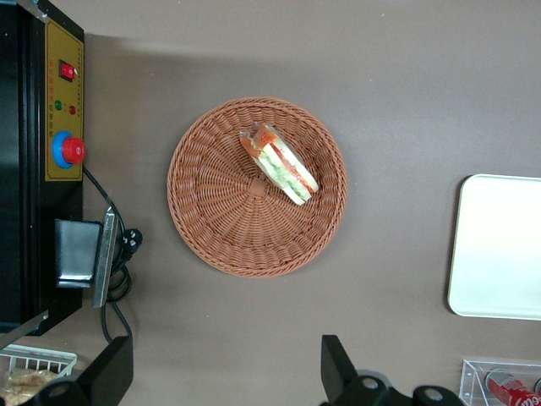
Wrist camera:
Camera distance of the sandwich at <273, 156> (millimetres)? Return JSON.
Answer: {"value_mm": 458}
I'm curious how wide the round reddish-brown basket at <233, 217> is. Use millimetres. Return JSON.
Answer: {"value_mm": 288}
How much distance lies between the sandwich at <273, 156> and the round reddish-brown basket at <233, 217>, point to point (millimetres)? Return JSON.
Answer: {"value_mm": 159}
